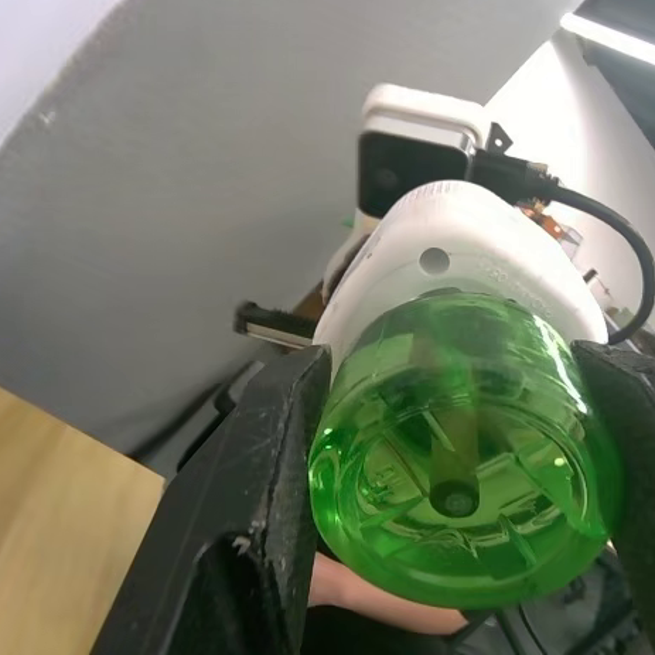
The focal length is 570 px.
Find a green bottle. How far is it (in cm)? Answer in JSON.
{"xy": [464, 464], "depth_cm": 8.1}
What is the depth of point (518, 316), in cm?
9.7
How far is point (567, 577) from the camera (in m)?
0.08
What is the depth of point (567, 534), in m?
0.08
